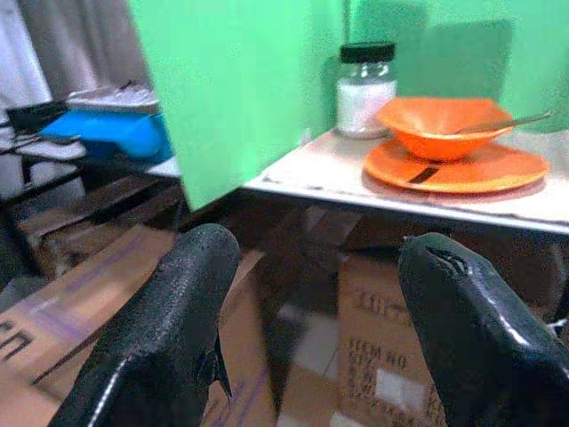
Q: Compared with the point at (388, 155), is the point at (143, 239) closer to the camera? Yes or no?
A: No.
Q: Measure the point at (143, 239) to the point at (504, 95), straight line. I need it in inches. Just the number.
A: 28.3
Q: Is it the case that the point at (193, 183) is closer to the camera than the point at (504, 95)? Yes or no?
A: Yes.
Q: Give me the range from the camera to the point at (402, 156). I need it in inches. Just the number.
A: 22.0
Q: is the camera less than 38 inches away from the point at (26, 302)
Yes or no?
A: Yes.
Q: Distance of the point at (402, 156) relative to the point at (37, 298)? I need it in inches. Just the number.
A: 25.1
